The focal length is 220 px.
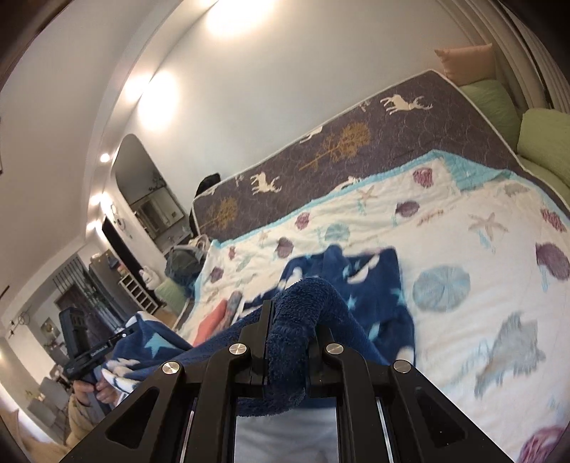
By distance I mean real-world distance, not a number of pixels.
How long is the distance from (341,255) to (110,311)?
15.964 ft

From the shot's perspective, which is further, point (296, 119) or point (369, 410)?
point (296, 119)

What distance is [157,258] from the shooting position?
278.5 cm

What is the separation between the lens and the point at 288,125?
48.18 inches

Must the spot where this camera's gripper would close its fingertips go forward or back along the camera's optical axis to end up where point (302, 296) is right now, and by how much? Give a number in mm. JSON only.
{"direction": "back", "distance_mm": 23}

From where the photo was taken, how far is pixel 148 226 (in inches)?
132.37

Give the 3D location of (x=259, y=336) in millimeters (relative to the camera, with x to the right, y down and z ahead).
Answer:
(-12, 37, 90)

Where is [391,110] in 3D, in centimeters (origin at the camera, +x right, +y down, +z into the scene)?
(52.0, -69.2, 83.4)

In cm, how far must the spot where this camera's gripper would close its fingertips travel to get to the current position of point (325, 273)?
34.7

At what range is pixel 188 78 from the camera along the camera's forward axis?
120.3cm

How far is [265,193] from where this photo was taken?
50.47 inches

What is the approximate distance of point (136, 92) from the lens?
131.3 centimetres

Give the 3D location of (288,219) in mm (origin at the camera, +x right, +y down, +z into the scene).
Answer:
(8, -152, 1058)

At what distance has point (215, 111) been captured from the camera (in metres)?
1.317

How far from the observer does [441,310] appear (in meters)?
0.258

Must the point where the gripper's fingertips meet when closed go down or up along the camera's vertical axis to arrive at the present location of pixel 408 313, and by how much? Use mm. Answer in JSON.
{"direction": "down", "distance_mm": 55}

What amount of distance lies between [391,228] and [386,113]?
25.73 inches

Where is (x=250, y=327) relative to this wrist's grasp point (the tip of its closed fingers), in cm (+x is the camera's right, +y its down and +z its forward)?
(-1.8, -0.1, -3.2)

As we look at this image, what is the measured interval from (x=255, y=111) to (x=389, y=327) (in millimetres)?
1458

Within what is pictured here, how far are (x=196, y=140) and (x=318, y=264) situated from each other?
152.4cm

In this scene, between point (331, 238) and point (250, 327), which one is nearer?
point (250, 327)

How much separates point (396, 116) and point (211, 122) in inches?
49.74

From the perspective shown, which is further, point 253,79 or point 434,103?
point 253,79

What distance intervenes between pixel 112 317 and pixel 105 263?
1.125m

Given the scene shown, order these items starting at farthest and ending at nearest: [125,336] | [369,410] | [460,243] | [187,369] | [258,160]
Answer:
[258,160]
[460,243]
[125,336]
[187,369]
[369,410]

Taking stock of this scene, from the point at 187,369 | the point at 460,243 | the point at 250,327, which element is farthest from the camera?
the point at 460,243

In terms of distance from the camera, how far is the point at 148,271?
9.243 feet
